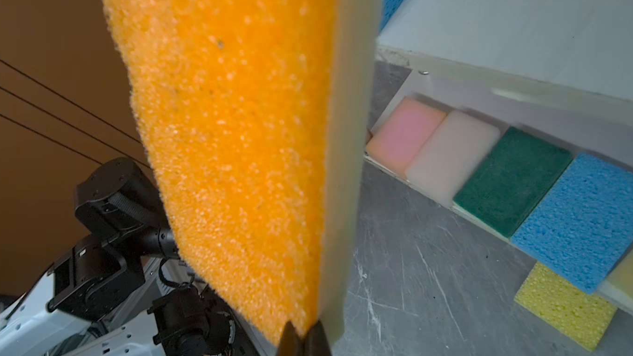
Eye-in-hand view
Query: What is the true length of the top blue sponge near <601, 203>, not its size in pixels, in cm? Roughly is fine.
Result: 12 centimetres.
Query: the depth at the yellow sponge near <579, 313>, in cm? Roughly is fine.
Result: 34 centimetres.
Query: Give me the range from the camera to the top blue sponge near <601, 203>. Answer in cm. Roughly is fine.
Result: 32 centimetres.
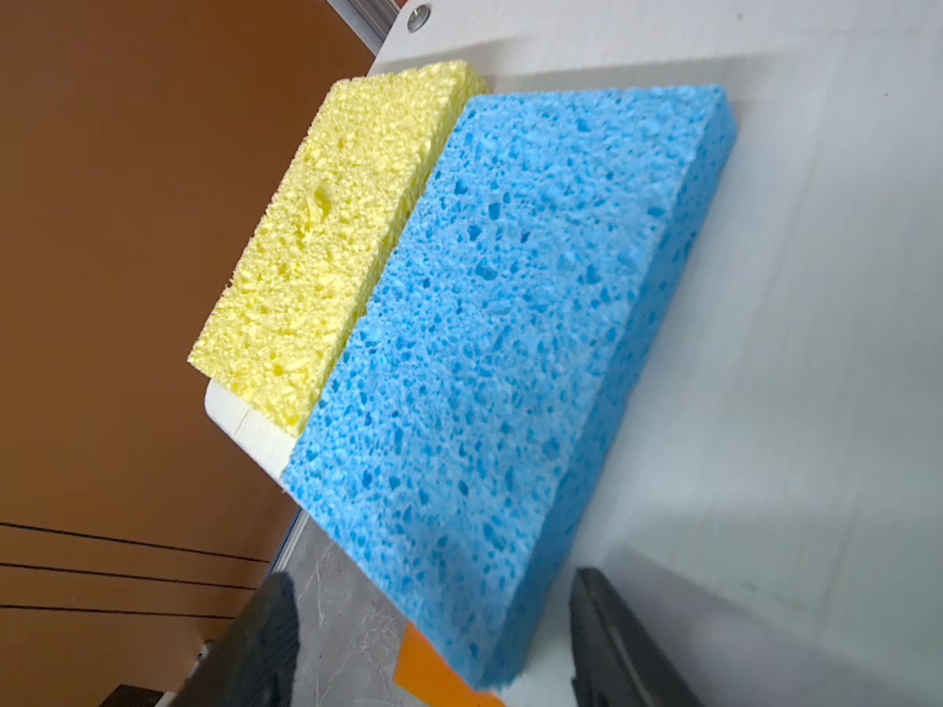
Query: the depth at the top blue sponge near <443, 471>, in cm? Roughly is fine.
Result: 11 centimetres.
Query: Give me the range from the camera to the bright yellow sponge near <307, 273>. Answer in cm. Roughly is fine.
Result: 17 centimetres.
